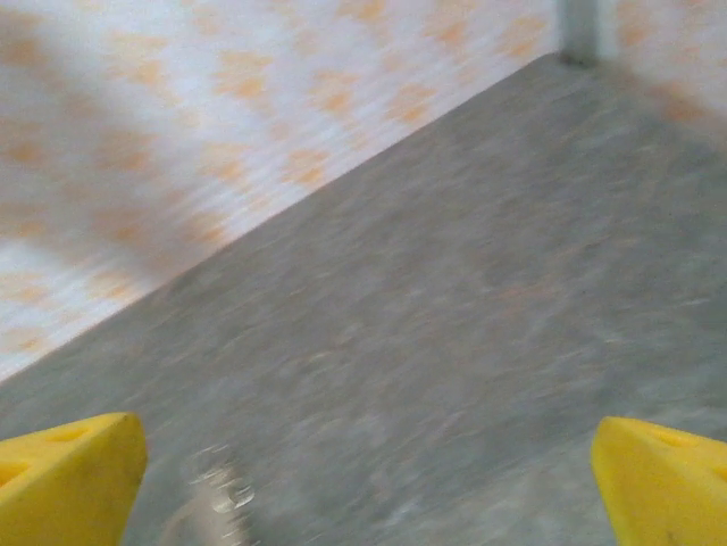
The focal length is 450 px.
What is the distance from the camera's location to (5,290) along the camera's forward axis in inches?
20.21

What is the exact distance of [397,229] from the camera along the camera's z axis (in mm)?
455

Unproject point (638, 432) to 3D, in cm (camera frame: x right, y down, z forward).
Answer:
(4.9, 3.0, 8.0)

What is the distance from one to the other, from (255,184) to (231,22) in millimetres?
173

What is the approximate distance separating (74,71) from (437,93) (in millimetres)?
366

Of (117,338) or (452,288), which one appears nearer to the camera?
(452,288)

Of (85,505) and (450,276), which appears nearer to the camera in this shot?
(85,505)

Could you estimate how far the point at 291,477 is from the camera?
13.63 inches

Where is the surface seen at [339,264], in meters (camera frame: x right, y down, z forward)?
(-0.030, -0.005, 0.459)

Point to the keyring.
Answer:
(210, 501)

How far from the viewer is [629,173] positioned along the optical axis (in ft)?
1.245

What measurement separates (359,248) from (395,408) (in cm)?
17.7

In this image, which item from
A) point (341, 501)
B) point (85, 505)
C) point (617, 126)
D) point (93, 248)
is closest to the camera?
point (85, 505)

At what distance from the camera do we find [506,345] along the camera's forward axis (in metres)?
0.337

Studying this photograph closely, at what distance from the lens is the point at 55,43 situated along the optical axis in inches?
14.81

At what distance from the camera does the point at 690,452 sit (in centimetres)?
7.3

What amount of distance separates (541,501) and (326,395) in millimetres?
180

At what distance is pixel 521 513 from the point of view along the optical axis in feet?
0.889
